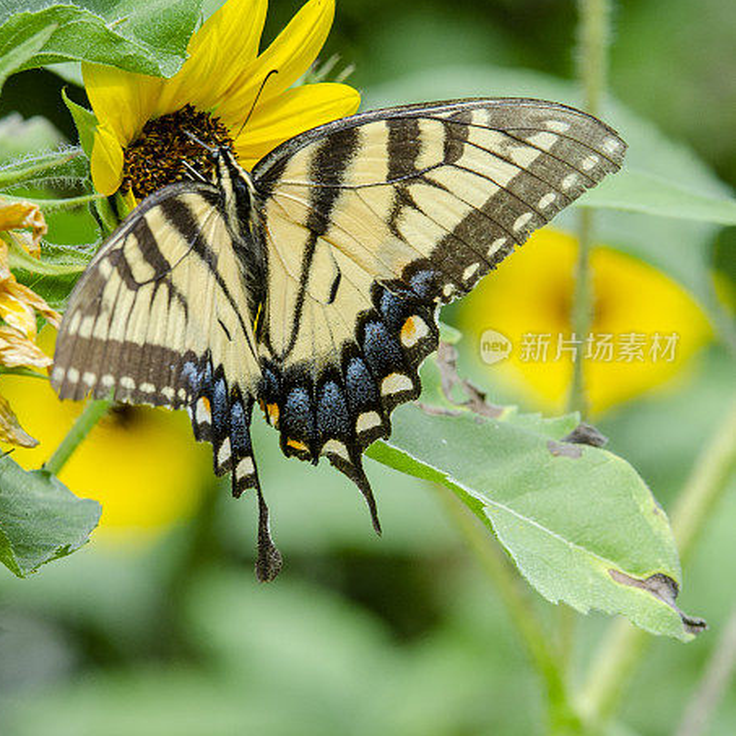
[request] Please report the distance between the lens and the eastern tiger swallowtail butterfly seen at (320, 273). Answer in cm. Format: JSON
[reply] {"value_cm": 35.3}
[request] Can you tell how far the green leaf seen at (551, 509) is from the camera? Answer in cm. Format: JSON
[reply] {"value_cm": 31.4}
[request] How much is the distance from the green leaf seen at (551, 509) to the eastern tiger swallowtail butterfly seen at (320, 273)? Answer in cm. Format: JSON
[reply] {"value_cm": 6.0}
